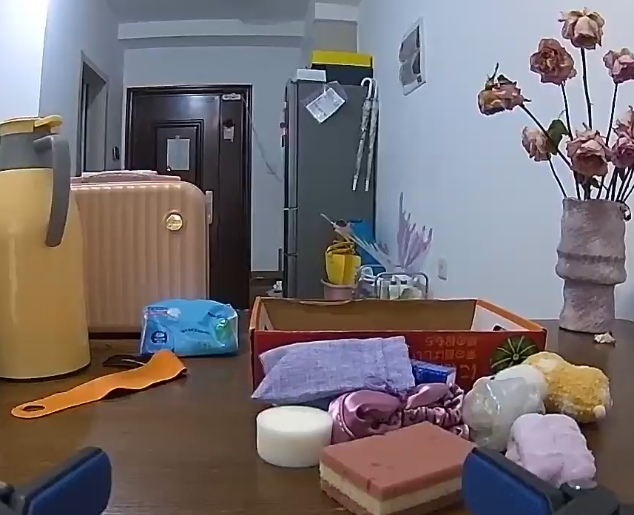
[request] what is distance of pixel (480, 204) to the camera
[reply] Around 6.4 ft.
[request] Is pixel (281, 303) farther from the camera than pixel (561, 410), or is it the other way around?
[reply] Pixel (281, 303), it's more distant.
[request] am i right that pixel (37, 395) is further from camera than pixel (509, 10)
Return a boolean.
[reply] False
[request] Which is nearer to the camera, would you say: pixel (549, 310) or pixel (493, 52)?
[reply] That would be pixel (549, 310).
